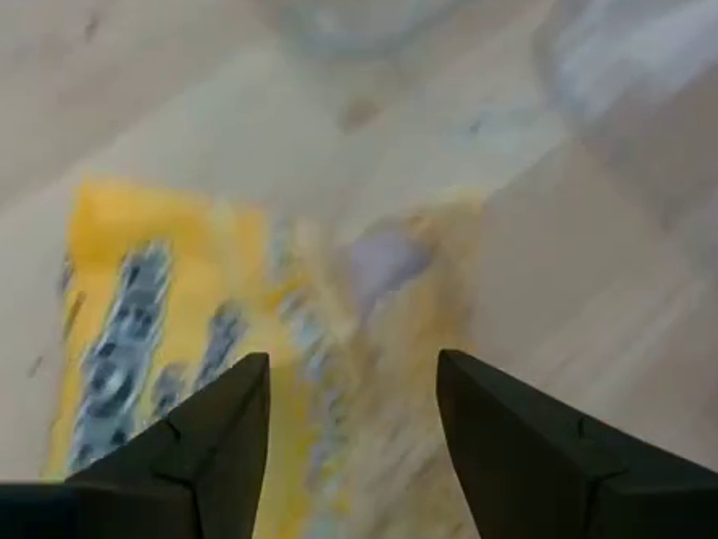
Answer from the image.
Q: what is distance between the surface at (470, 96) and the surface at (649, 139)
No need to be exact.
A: about 0.07 metres
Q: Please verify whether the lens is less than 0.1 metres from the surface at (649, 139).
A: no
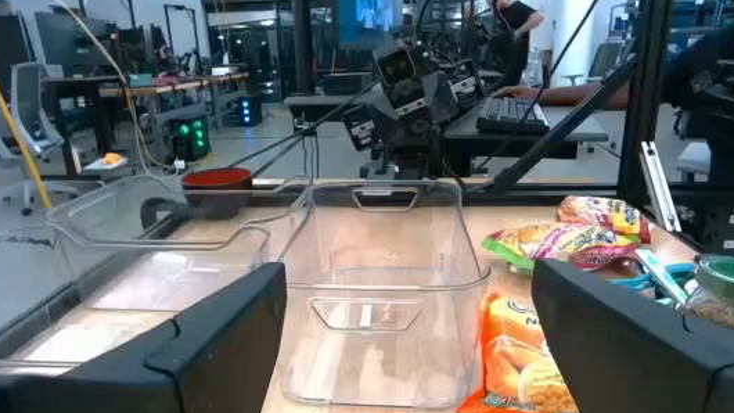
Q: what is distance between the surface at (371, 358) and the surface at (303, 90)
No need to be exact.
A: about 0.96 metres
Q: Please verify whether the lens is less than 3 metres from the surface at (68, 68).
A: no
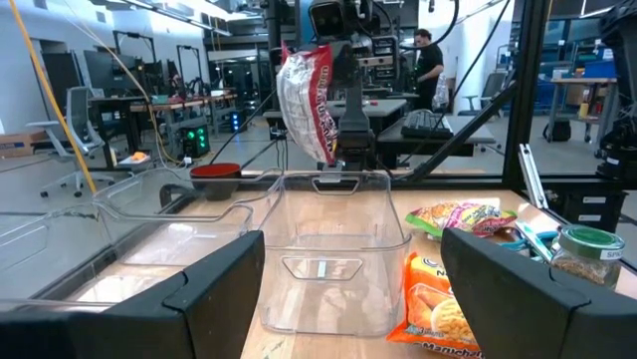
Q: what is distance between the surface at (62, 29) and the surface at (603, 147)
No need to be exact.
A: about 5.86 metres
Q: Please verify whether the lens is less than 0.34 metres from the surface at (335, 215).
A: no
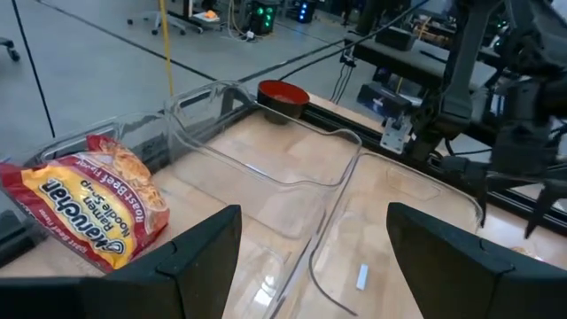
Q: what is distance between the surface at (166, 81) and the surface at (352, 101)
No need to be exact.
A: about 1.94 metres
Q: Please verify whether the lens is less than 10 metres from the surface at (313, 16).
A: yes
